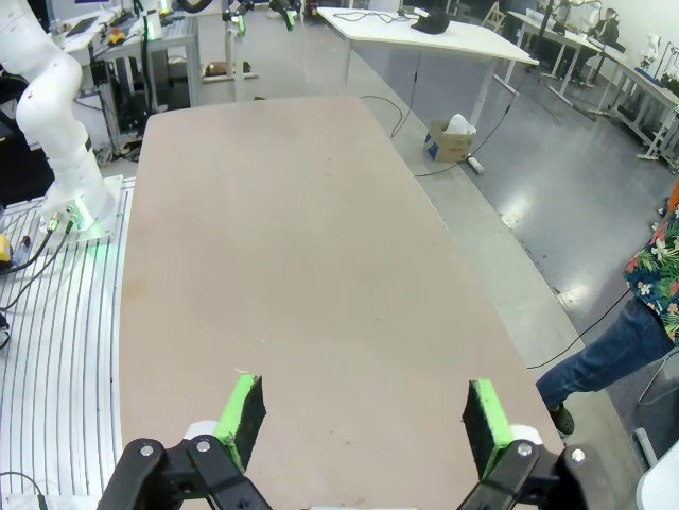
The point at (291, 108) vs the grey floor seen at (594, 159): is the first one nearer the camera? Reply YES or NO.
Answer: YES
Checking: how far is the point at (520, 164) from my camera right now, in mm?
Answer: 2663 millimetres
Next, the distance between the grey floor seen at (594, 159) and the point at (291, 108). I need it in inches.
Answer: 131.6 inches
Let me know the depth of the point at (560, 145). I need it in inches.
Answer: 119.1 inches
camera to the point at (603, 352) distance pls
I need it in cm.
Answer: 94.9 centimetres
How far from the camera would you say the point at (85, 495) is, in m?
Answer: 0.454 metres
